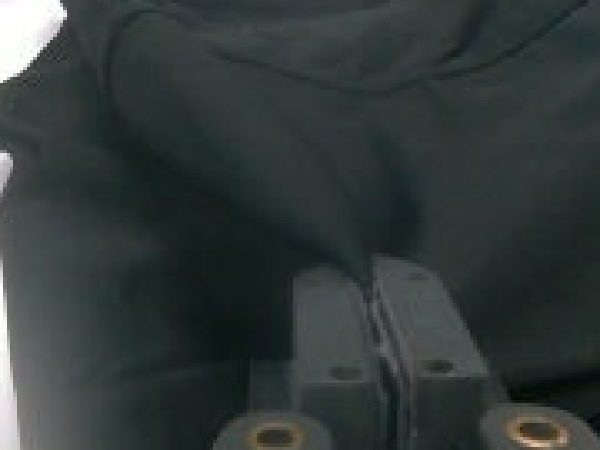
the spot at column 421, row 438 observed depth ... 8.4 centimetres.
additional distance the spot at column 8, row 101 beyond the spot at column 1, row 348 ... 3.5 centimetres.
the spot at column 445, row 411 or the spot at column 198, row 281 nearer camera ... The spot at column 445, row 411.
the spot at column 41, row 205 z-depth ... 19.4 centimetres.
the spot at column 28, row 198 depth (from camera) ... 19.6 centimetres.
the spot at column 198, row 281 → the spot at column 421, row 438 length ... 10.5 centimetres.
